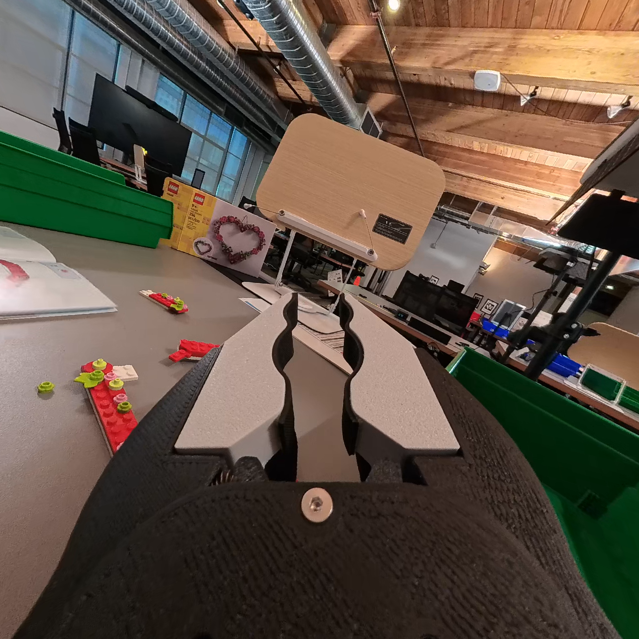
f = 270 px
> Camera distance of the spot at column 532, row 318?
1.31 m
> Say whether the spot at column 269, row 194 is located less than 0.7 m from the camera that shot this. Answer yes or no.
Yes
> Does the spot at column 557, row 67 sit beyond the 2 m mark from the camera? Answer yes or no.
Yes
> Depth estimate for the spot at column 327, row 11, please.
3.36 m
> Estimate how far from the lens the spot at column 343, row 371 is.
0.38 m
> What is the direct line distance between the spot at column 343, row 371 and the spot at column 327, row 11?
4.94 m
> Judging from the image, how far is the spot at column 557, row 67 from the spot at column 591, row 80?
0.31 m
